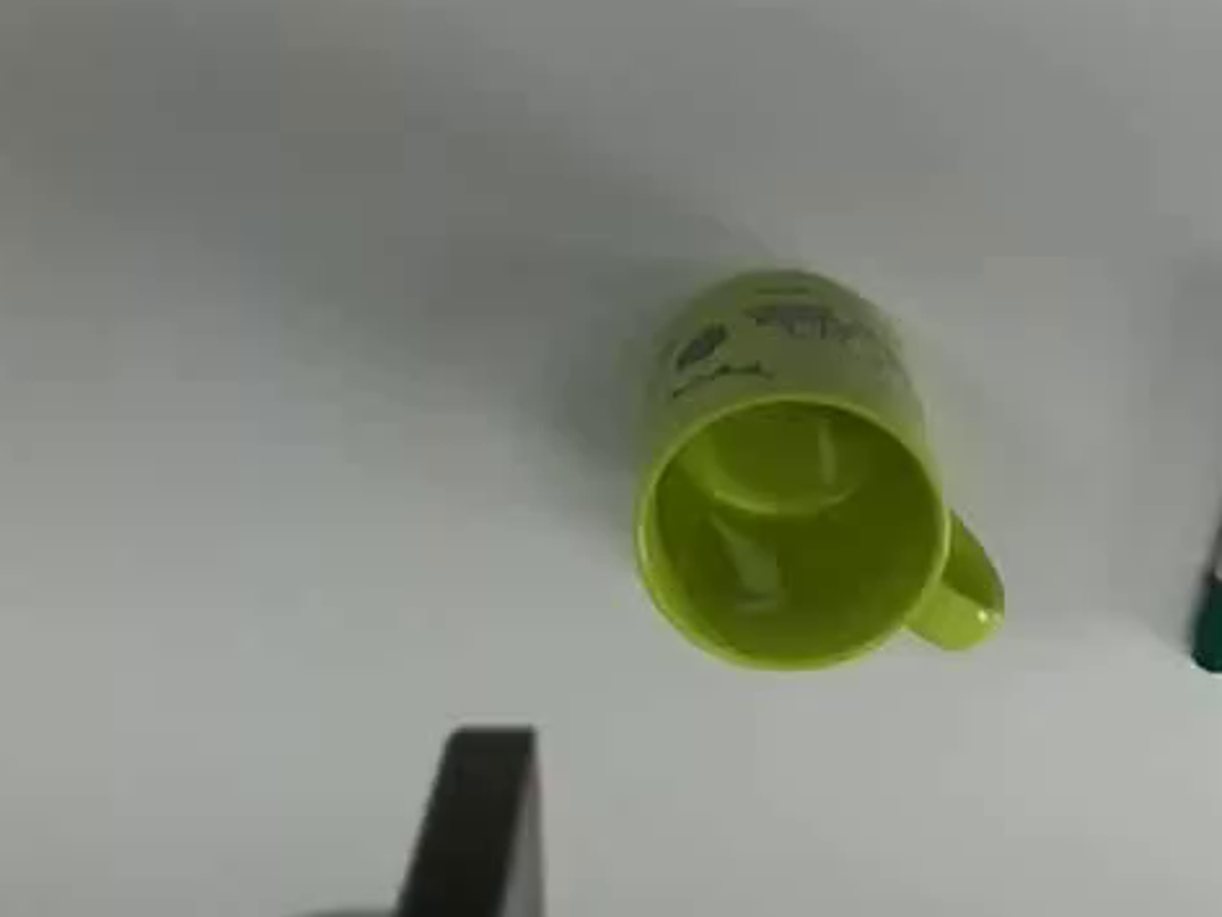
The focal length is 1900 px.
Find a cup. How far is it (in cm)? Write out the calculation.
Location: (803, 537)
Endpoints: (701, 297), (854, 657)
Apparent span = √((854 − 701)² + (657 − 297)²) = 391 px
Physical span ≈ 11.6 cm
Distance = focal length × physical span / apparent span = 1900 × 11.6 / 391 = 56.4 cm
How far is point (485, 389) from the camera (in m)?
0.60
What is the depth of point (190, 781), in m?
0.67
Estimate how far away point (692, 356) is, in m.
0.54
